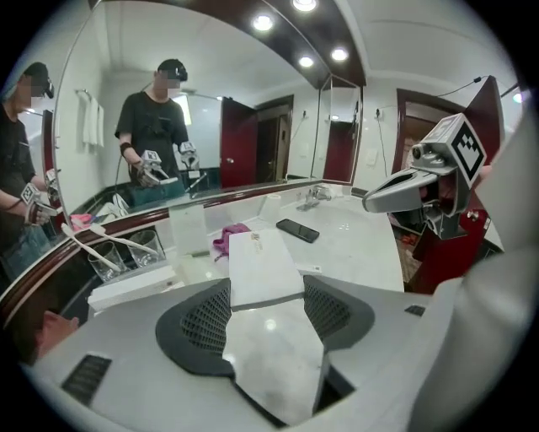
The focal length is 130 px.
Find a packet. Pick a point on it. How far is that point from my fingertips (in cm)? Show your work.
Where the fingertips would meet: at (274, 271), depth ≈ 11.0 cm
Packet: at (261, 267), depth ≈ 11.7 cm
Ahead = object depth − fingertip depth = 11.7 − 11.0 = 0.7 cm
Right of the fingertips ≈ -1.2 cm
Down from the fingertips ≈ -0.2 cm
Total distance = √(ahead² + right² + down²) = √(0.7² + (-1.2)² + (-0.2)²) = 1.4 cm
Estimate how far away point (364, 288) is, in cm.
6.5
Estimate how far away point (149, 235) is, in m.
0.271
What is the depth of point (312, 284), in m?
0.092
